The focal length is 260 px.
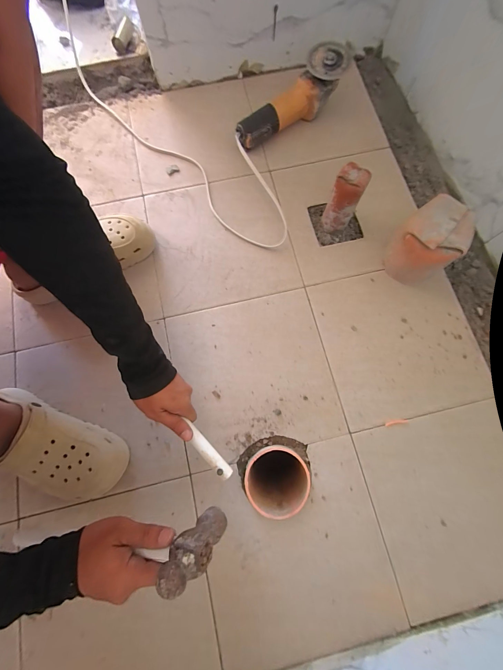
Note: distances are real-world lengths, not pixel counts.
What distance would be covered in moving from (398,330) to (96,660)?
74.7 centimetres

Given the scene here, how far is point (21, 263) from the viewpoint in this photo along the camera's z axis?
0.266m

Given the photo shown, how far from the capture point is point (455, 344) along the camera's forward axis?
500 mm

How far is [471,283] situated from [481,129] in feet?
0.948

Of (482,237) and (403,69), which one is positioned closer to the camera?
(482,237)

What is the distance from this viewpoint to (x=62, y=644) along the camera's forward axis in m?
0.396

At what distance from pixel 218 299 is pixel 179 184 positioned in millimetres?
295

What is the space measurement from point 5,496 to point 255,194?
75.3 centimetres

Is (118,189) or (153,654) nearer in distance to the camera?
(153,654)

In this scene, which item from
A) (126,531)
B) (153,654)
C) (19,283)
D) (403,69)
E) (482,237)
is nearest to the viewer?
(126,531)

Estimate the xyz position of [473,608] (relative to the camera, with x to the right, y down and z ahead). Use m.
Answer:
(0.347, 0.427, 0.400)

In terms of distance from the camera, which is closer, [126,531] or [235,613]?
[126,531]

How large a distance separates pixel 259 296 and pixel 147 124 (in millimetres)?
515

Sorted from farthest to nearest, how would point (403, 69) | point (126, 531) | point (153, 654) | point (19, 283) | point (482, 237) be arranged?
point (403, 69)
point (482, 237)
point (19, 283)
point (153, 654)
point (126, 531)

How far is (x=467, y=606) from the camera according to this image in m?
0.402

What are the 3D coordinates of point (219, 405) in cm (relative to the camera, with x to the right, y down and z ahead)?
(-6.0, 13.4, 48.3)

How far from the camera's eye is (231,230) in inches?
22.19

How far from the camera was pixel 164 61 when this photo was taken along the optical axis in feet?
1.920

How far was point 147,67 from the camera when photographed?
64.8 centimetres

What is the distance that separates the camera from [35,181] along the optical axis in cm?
22.1

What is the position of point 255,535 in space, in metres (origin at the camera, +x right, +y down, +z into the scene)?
(0.006, 0.339, 0.432)

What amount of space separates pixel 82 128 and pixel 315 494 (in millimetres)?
941

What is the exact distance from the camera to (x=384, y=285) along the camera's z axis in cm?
53.5
